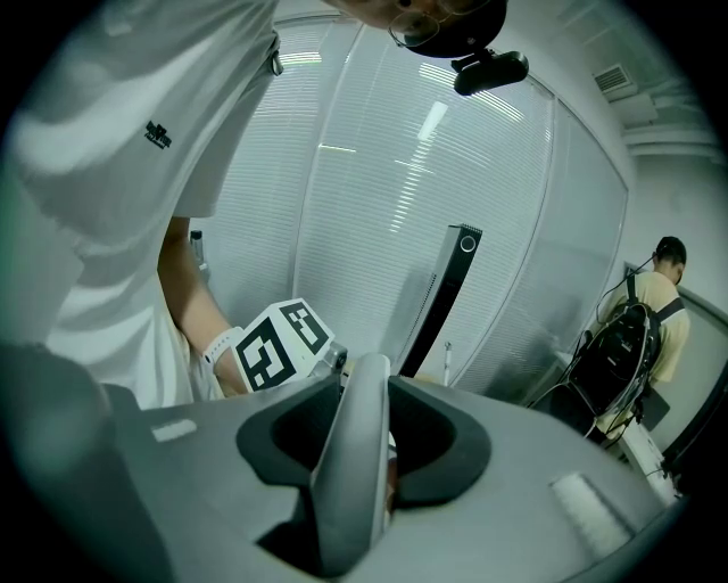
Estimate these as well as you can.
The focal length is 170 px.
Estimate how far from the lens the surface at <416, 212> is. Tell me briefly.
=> 715 mm from the camera.
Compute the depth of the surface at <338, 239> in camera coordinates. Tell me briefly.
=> 774 mm.
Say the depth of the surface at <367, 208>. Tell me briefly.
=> The depth is 718 mm.
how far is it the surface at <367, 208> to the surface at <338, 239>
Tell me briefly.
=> Roughly 193 mm in a straight line.
